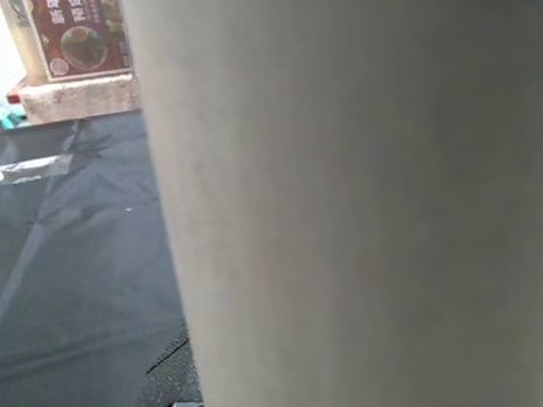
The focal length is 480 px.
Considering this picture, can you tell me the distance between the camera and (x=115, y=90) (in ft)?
3.698

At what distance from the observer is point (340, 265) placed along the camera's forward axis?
0.129 ft

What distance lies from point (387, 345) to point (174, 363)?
42 mm

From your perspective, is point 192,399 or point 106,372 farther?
point 106,372

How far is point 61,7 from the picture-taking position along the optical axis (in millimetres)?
1067

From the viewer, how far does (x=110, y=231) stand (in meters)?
0.436

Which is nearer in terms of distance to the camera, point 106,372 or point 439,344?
point 439,344

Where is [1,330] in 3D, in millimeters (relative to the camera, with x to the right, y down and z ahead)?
(-181, 85, 338)

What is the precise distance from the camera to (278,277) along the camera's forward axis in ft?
0.136

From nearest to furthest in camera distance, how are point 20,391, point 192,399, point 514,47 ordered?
point 514,47 < point 192,399 < point 20,391

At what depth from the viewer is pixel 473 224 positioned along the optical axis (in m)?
0.037

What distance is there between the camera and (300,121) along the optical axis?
0.115 ft

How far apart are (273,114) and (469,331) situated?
0.084ft

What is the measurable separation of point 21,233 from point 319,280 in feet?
1.555

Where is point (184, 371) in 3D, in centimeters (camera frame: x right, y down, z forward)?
(-1.3, 2.4, 7.1)

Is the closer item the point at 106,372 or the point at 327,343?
the point at 327,343

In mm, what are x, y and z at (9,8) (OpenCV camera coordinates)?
(-552, -413, 1069)

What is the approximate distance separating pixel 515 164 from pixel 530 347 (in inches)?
0.76

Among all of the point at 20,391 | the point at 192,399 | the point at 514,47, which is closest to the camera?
the point at 514,47

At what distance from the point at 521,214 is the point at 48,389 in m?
0.307

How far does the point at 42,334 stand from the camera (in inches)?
12.89

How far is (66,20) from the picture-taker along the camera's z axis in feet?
3.547
